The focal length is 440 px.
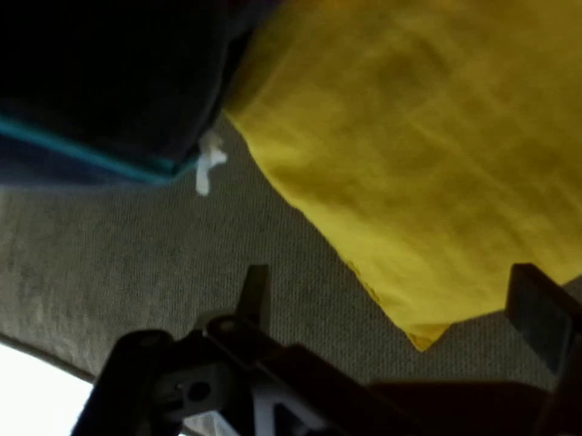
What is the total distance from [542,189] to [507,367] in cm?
13.8

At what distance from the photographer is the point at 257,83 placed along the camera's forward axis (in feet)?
0.588

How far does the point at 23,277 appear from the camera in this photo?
0.445 meters

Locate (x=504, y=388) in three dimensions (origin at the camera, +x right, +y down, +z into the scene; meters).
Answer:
(0.045, 0.036, 0.091)

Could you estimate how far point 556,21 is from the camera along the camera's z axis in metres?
0.145

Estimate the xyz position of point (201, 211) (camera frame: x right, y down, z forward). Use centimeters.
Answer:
(-7.0, -0.5, 35.4)

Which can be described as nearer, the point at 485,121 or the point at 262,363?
the point at 262,363

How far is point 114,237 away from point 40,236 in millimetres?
96

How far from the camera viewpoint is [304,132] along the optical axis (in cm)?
18.8

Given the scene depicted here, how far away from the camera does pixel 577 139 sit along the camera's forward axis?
6.28 inches

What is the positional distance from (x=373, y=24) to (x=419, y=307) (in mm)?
132

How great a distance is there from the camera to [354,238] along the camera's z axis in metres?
0.207

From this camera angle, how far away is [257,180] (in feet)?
1.101

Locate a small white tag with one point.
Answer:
[210,160]

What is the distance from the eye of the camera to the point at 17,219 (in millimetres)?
451

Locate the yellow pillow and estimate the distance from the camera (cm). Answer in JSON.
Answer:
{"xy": [463, 151], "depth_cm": 17.4}

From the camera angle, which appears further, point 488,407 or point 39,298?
point 39,298

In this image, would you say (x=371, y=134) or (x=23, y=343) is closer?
(x=371, y=134)

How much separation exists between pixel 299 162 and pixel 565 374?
13.5cm
